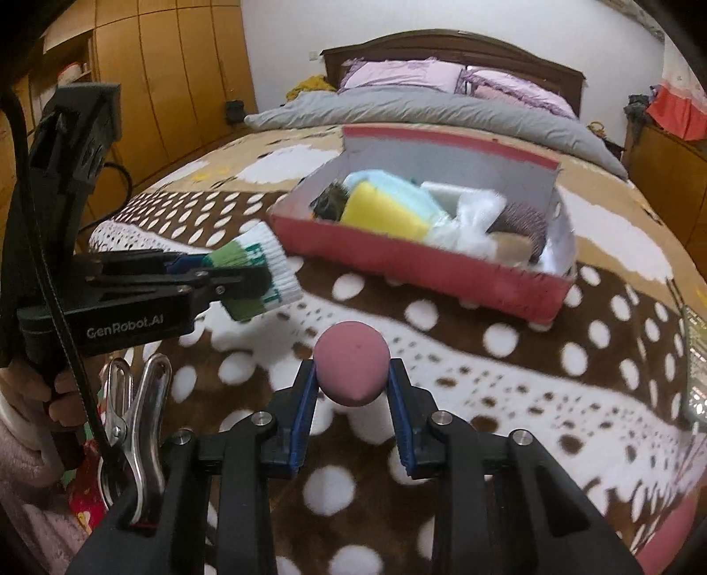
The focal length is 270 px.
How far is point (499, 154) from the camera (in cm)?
24.1
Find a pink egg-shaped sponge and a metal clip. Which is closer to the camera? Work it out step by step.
Pink egg-shaped sponge: pixel (352, 356), depth ≈ 11.2 cm
Metal clip: pixel (141, 440), depth ≈ 5.5 cm
Comparison: 5.5 < 11.2
Answer: metal clip
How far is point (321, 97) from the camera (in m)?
1.19
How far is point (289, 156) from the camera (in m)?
0.57
